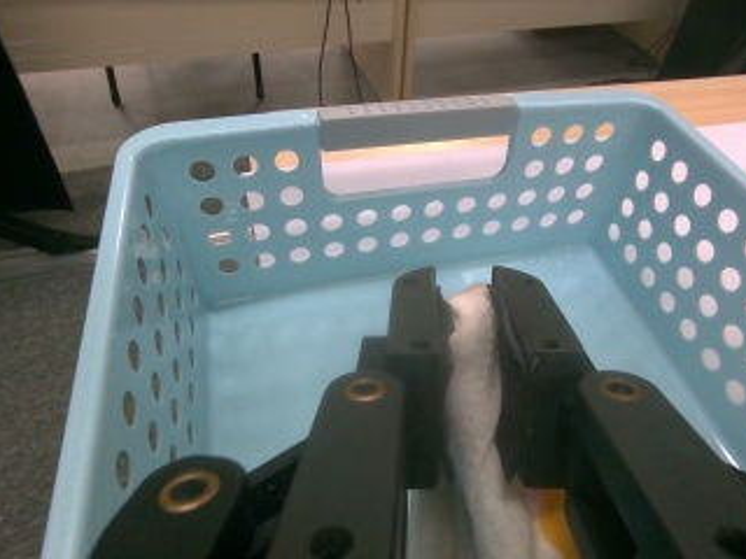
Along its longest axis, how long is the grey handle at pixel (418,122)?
7.7 cm
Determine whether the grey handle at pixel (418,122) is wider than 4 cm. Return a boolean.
false
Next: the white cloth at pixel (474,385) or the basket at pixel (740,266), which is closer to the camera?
the white cloth
